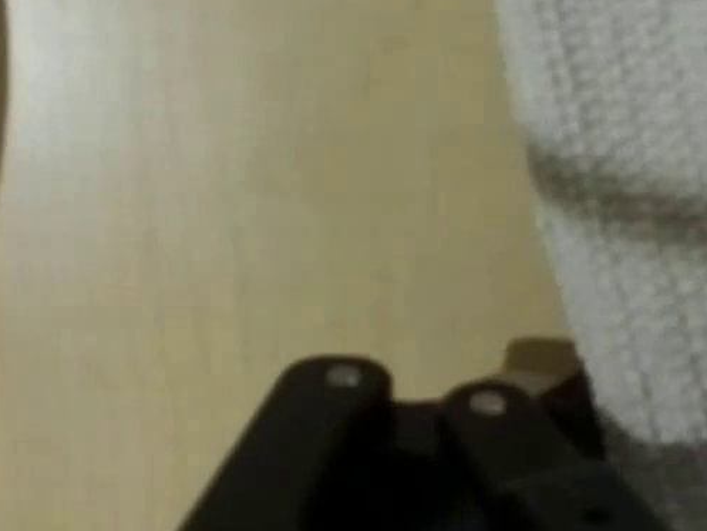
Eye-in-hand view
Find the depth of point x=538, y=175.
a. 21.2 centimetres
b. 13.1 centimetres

b

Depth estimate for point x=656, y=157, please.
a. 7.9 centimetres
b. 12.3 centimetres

b

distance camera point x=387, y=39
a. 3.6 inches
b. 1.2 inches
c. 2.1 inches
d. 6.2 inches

d

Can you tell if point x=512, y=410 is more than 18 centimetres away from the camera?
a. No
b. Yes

a

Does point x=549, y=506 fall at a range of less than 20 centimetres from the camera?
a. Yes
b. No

a

